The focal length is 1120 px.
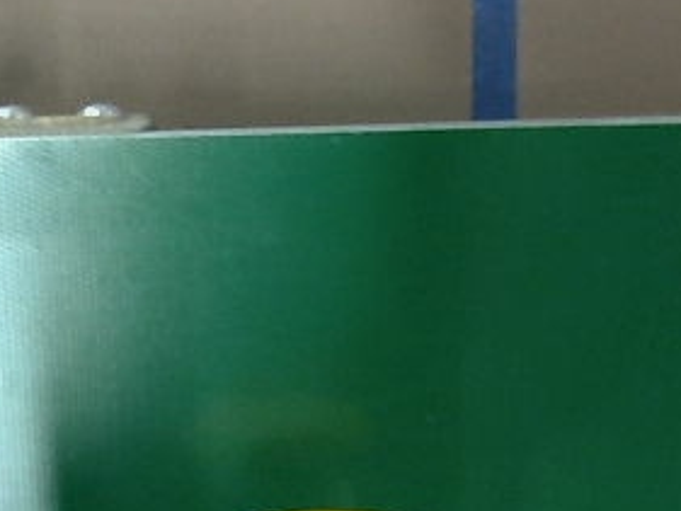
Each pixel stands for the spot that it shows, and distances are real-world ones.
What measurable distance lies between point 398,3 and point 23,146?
0.10m

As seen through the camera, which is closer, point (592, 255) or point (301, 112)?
point (592, 255)

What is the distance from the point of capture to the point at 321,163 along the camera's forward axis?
0.18m

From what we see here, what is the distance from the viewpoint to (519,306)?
0.594 ft

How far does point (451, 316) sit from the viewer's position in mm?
181

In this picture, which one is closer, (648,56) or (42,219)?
(42,219)

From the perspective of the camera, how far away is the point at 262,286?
17.9 cm

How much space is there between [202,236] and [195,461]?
0.04 metres

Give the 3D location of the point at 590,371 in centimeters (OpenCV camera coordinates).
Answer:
(4.0, 1.9, 18.2)

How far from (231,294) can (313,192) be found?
0.02 m

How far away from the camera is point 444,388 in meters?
0.18

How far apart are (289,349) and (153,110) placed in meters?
0.08

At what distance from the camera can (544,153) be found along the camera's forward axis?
18.1 centimetres

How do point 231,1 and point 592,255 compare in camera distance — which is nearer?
point 592,255

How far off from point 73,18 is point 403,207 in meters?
0.10

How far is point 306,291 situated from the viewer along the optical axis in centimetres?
17.9

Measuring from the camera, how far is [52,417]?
176 mm

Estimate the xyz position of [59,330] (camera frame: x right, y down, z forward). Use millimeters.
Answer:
(-45, 12, 176)

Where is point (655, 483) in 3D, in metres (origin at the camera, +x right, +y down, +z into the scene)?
(0.050, 0.037, 0.183)

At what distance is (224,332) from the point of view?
17.8cm
